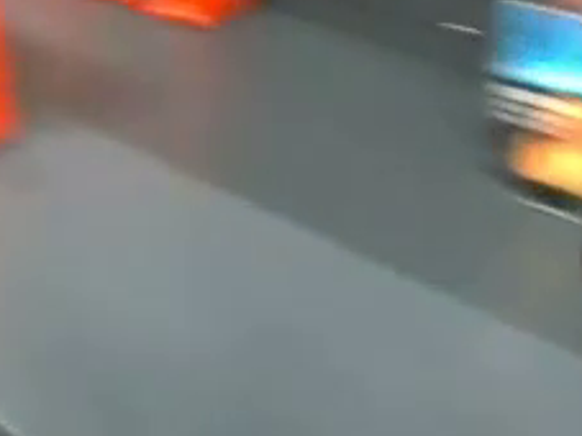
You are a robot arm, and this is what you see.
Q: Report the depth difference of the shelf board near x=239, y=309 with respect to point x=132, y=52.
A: -139 millimetres
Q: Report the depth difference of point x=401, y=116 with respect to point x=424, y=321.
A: 101 millimetres
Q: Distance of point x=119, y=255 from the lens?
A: 294 millimetres
